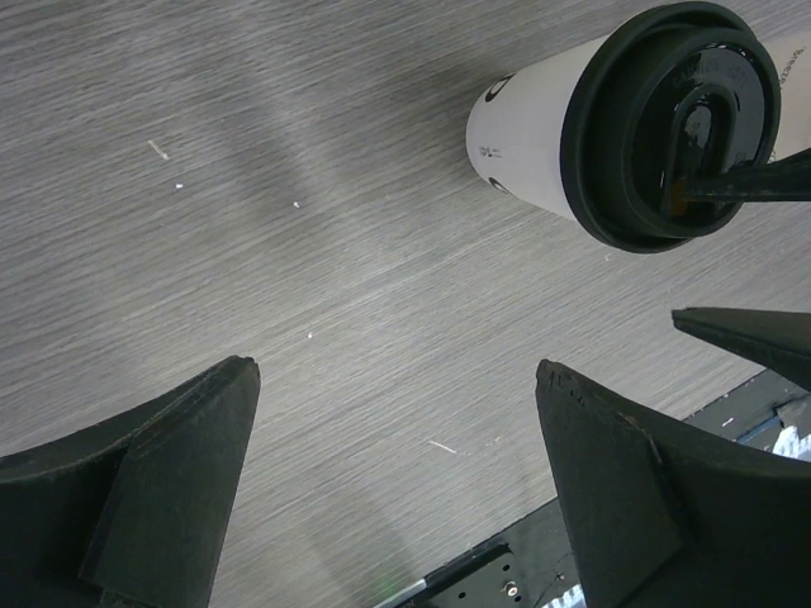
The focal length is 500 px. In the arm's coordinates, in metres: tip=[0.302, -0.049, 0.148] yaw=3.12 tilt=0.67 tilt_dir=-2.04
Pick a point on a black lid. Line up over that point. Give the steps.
Black lid: at (677, 98)
Where the gripper would land: (316, 274)
Error right in the picture ~ 0.100 m
Error up in the picture ~ 0.080 m
Picture right, in the arm's axes = (cos(yaw), sin(yaw)) = (cos(3.12), sin(3.12)) = (-1.000, 0.022)
Picture up, in the arm's axes = (-sin(yaw), cos(yaw)) = (-0.022, -1.000)
Move = error right * picture right + error up * picture up = 0.100 * (-1.000, 0.022) + 0.080 * (-0.022, -1.000) = (-0.102, -0.078) m
New position = tip + move = (0.302, -0.049) + (-0.102, -0.078) = (0.200, -0.127) m
Distance to move = sqrt((-0.102)**2 + (-0.078)**2) = 0.128 m
Lined up before moving (within 0.02 m)? 0.128 >= 0.02, so no
